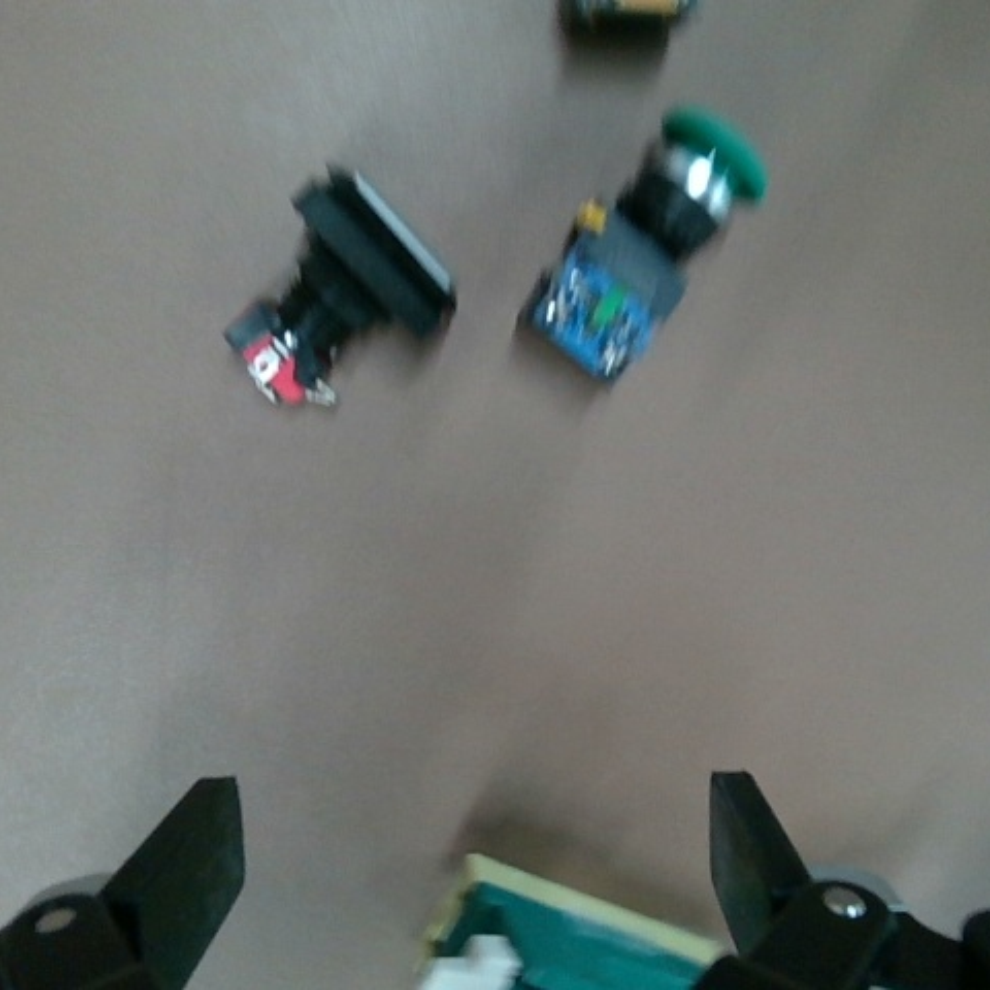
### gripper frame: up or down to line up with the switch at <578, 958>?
Down.

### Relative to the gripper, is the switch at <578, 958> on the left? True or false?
False.

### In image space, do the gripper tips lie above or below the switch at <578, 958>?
Above.

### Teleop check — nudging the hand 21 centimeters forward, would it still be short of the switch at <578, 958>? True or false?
False.

